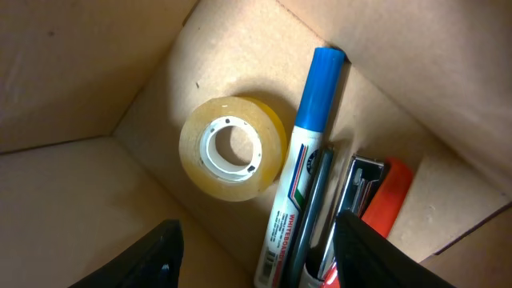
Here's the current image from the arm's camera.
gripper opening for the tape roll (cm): 5.8
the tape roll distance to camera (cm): 13.9
